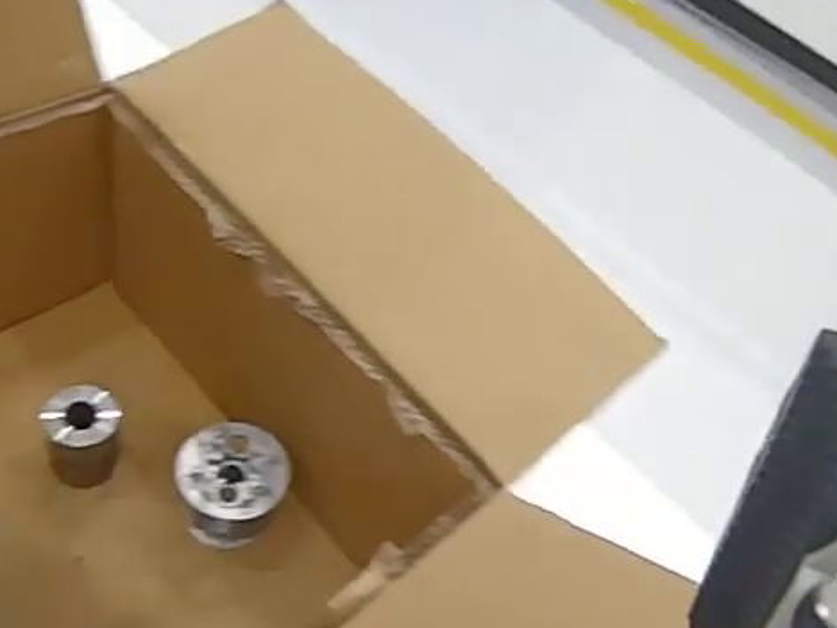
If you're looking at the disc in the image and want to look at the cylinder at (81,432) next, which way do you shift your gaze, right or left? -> Left
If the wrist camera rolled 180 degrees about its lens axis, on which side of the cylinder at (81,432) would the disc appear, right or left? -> Left
